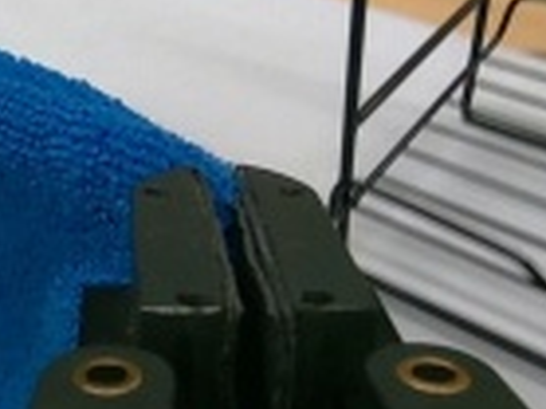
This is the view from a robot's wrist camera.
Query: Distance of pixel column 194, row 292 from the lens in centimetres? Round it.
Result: 8
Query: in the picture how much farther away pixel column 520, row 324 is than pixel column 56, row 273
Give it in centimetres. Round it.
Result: 16
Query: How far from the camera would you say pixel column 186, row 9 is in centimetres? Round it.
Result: 45
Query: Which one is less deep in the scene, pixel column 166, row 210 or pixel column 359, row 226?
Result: pixel column 166, row 210
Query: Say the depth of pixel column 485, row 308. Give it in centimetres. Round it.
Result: 31
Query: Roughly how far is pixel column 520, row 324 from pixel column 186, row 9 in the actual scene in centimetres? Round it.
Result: 24
